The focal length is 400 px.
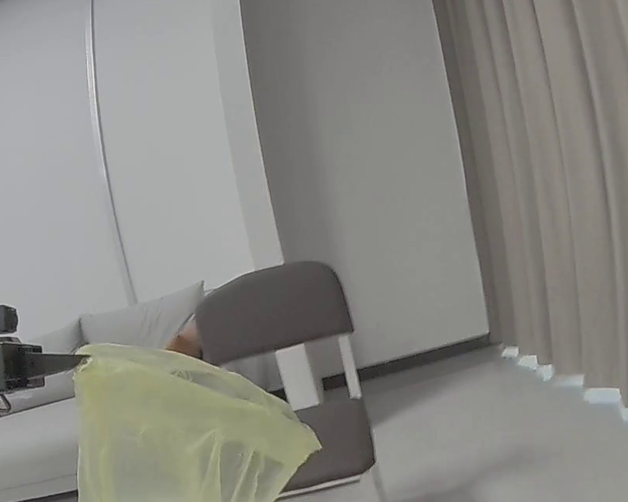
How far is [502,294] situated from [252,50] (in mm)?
2012

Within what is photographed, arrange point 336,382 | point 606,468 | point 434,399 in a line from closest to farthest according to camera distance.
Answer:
point 606,468 → point 434,399 → point 336,382

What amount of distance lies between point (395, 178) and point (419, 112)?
434 millimetres

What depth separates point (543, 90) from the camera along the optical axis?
58.56 inches

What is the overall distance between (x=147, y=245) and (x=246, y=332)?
150.9 centimetres

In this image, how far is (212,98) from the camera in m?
2.269

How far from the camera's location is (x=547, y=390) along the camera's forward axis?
5.030ft

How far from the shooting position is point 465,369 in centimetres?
207.2

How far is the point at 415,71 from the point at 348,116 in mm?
504

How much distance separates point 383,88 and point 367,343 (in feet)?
4.936

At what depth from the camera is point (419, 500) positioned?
106.0cm

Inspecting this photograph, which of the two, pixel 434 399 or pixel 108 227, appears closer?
pixel 434 399

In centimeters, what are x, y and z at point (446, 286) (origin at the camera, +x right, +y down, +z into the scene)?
(77.6, 19.6, 230.4)

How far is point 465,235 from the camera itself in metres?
2.317

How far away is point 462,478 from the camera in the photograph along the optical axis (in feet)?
3.616

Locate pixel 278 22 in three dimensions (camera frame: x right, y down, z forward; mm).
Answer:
(-261, -1358, 2379)

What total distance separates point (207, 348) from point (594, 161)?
1.445m

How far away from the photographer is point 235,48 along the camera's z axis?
1615 mm

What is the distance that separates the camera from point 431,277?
2.310 m

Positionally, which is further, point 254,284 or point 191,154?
point 191,154

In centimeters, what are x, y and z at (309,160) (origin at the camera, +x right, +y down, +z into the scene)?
(-3.5, -51.4, 235.6)

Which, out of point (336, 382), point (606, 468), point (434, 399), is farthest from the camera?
point (336, 382)

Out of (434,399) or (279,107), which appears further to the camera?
(279,107)
